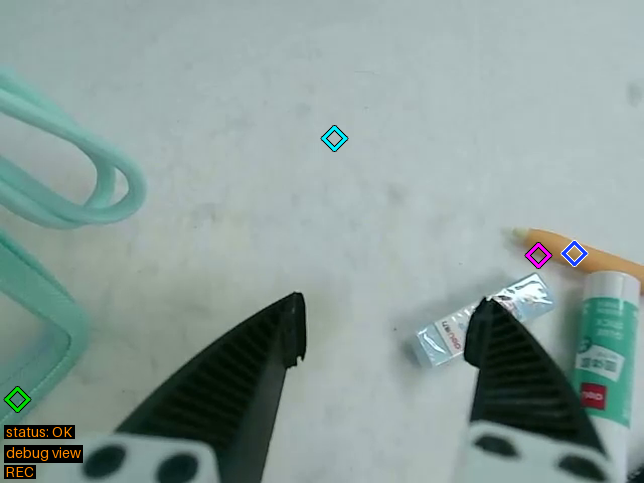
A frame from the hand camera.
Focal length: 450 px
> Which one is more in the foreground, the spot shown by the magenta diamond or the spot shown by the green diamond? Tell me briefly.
The spot shown by the green diamond, I think.
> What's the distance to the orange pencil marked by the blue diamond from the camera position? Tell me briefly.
I'd estimate 8.3 inches.
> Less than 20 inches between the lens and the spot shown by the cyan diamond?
Yes.
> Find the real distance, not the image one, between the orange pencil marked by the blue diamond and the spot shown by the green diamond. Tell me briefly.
It comes to 9.6 inches.
